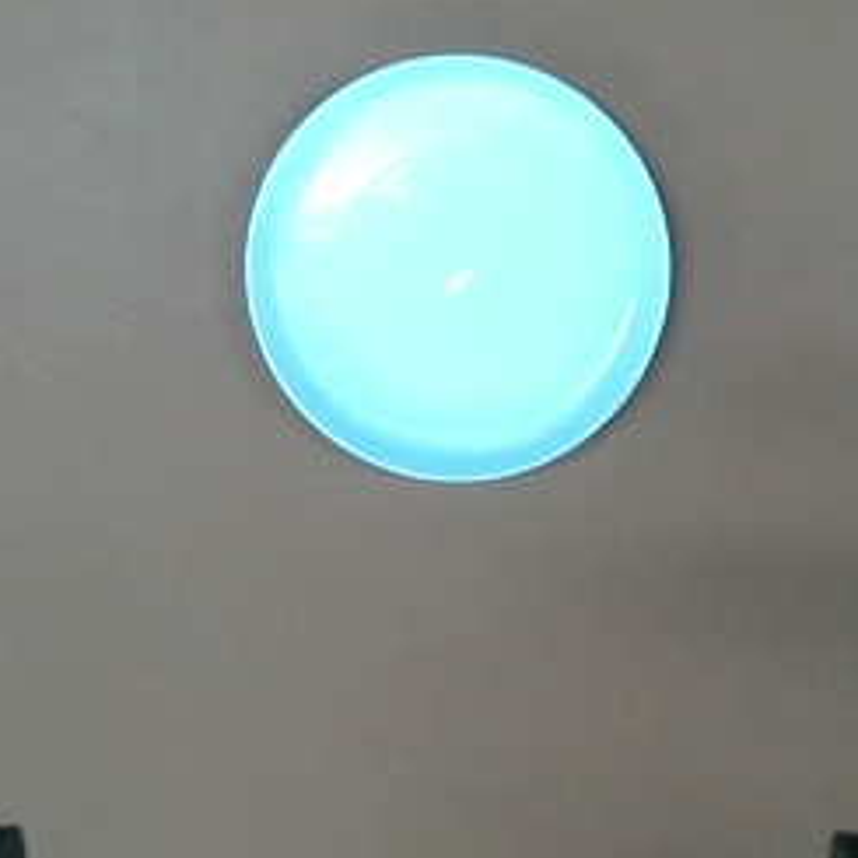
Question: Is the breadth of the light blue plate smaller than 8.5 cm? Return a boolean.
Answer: false

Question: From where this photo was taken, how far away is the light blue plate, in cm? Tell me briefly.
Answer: About 60.6 cm from the camera.

